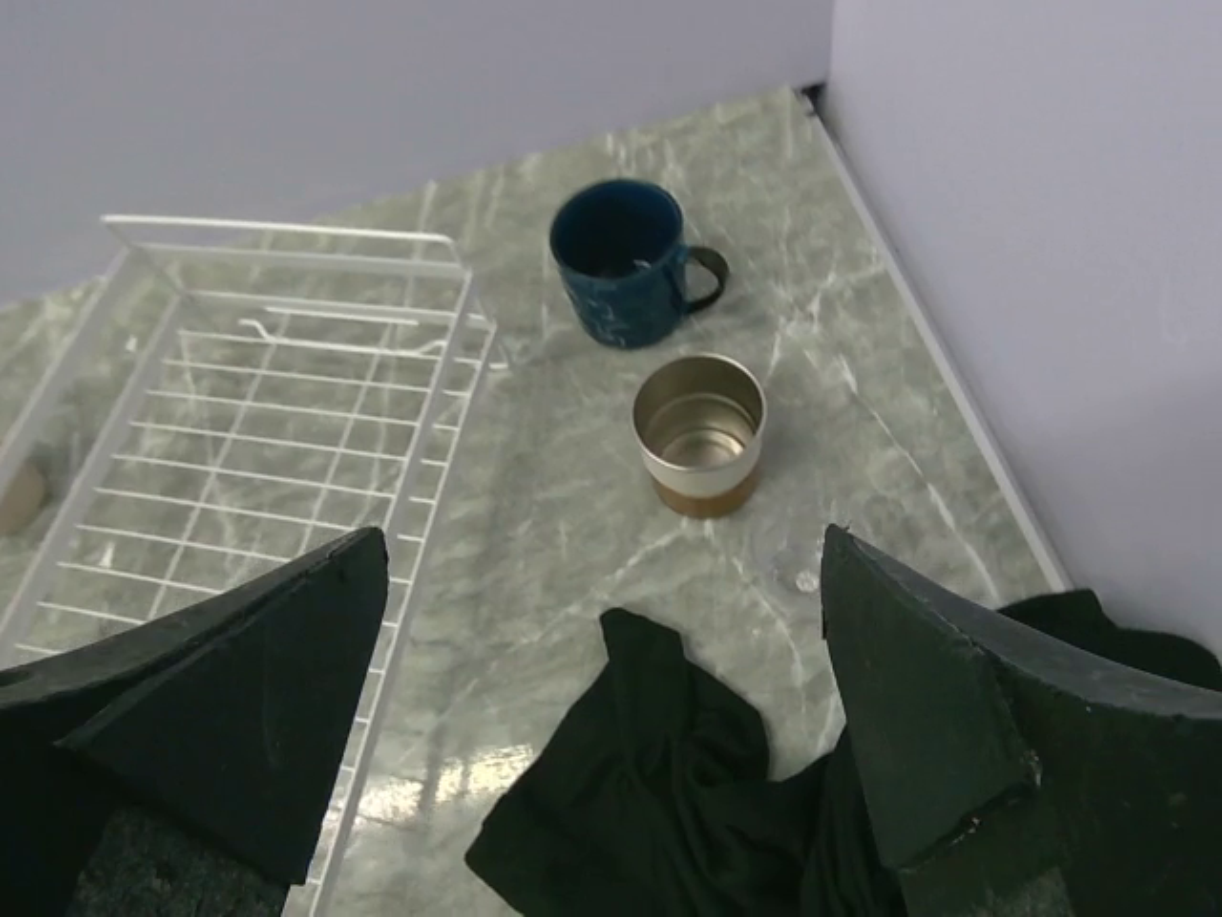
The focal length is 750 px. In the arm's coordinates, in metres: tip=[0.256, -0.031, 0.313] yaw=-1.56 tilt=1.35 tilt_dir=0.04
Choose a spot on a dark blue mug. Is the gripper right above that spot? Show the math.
Dark blue mug: at (621, 256)
Going straight down, the gripper lands at: (703, 725)
Gap right in the image ~ -0.046 m
Gap up in the image ~ 0.330 m
Image right, in the arm's axes = (cos(yaw), sin(yaw)) = (cos(-1.56), sin(-1.56)) = (0.011, -1.000)
Image up, in the arm's axes = (-sin(yaw), cos(yaw)) = (1.000, 0.011)
Move = gap right * image right + gap up * image up = -0.046 * (0.011, -1.000) + 0.330 * (1.000, 0.011) = (0.329, 0.050) m
Target = tip + move = (0.256, -0.031) + (0.329, 0.050) = (0.585, 0.019) m
Distance to move = sqrt(0.329**2 + 0.050**2) = 0.333 m
Lined up (within 0.02 m)? 0.333 >= 0.02, so no
